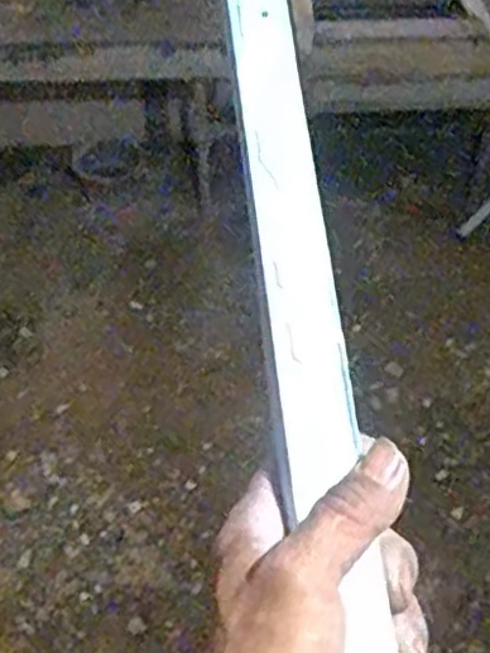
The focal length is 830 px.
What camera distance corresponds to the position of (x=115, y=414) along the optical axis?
0.463 m

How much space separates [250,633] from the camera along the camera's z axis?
0.924ft

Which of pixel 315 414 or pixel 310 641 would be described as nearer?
pixel 310 641

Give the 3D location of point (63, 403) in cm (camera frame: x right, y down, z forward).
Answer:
(-9.6, 4.1, 44.1)

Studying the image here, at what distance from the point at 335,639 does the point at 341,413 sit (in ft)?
0.289

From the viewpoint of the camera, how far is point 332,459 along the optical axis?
1.064 ft

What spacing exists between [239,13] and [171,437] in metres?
0.236

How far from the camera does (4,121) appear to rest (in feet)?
1.275

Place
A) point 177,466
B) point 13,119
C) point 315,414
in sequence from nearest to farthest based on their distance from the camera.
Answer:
point 315,414, point 13,119, point 177,466

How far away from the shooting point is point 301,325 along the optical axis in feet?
1.136

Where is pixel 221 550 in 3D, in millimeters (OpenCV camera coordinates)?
(-9, 84, 315)

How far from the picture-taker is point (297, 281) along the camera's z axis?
35.3cm

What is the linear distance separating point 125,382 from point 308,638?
21.8 centimetres

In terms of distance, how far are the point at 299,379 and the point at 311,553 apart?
7.8cm

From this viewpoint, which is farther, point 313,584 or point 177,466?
point 177,466

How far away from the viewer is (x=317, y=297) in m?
0.350

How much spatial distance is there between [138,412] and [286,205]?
0.164 m

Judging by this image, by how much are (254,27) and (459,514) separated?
248.8cm

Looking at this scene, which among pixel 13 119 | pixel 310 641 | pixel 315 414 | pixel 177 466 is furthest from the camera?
pixel 177 466

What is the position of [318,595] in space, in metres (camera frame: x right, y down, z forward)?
(0.025, 0.090, 0.279)

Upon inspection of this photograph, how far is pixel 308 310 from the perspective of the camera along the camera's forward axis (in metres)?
0.348

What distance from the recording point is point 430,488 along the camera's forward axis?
277.0 centimetres

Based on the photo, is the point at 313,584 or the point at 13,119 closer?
the point at 313,584
